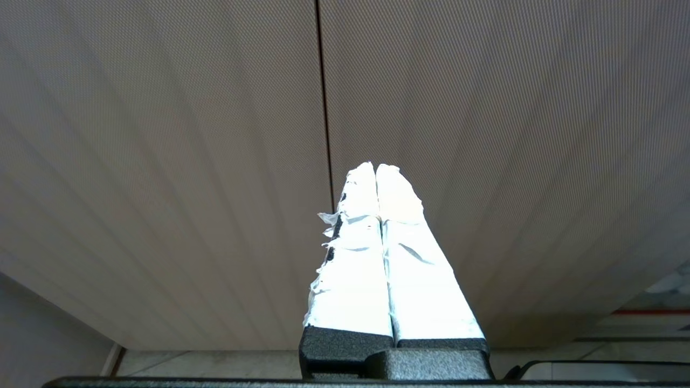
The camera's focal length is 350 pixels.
Give the depth of the point at column 564, row 40 relative to the camera. [cm]
21.0 centimetres
what depth is the point at column 228, row 38 at
[cm]
20.8 centimetres
Note to self: check how much farther the point at column 540, row 224 is from the camera than the point at column 394, row 26. [cm]
15.3 centimetres
Report the depth value at the point at column 173, row 34. [cm]
20.7 centimetres
what is distance of the point at column 177, row 200 to the camera
[cm]
32.4 centimetres
From where this photo was taken, how far away is the point at column 563, row 28 (cm)?
20.4 centimetres
